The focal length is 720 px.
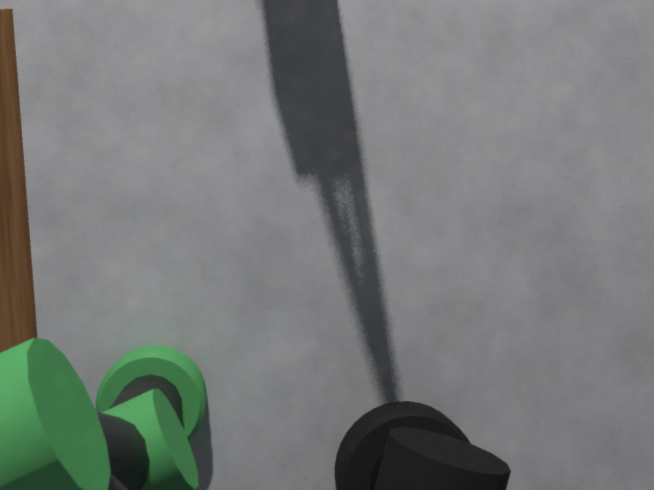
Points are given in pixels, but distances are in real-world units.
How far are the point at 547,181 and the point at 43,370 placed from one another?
0.466 metres

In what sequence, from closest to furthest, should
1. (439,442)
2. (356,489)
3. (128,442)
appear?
(128,442), (439,442), (356,489)

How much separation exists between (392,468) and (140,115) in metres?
0.327

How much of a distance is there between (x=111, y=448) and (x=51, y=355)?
7.8 cm

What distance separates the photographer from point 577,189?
2.008ft

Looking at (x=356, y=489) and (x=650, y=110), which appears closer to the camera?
(x=356, y=489)

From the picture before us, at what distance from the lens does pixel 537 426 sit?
61.4 cm

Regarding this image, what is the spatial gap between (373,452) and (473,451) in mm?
83

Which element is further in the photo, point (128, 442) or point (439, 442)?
point (439, 442)

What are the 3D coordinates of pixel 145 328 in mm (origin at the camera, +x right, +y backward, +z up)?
(-144, -573, -66)

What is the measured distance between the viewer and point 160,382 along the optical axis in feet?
1.720

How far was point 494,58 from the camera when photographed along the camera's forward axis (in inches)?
23.62

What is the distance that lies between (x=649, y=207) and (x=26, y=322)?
1.717ft

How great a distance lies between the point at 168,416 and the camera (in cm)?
42.1

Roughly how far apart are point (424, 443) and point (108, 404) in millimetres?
234

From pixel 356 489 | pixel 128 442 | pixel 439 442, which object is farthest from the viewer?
pixel 356 489

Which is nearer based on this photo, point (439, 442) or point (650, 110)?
point (439, 442)

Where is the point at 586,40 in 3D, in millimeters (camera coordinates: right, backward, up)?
(219, -609, 172)

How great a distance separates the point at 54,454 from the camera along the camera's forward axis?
0.232m

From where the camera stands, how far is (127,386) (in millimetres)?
524

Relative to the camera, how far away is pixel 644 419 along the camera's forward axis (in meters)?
0.626

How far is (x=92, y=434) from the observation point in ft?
0.902

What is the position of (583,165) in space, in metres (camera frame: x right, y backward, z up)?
(0.217, -0.612, 0.068)
